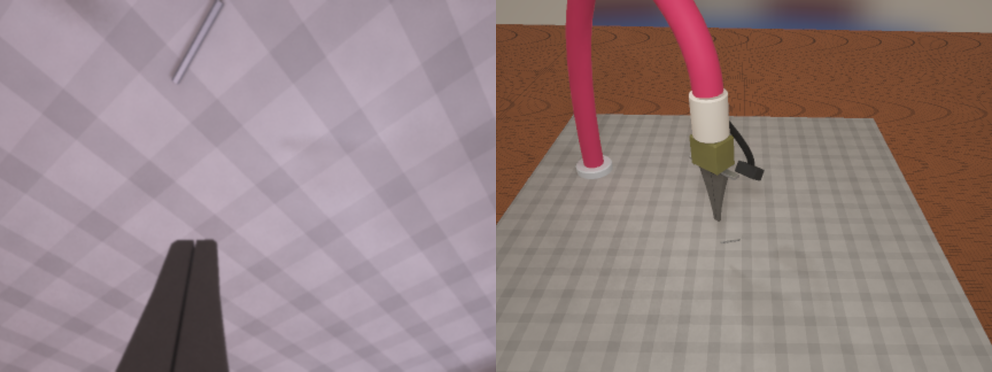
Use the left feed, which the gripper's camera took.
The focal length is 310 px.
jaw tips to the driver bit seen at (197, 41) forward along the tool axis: 9 centimetres.
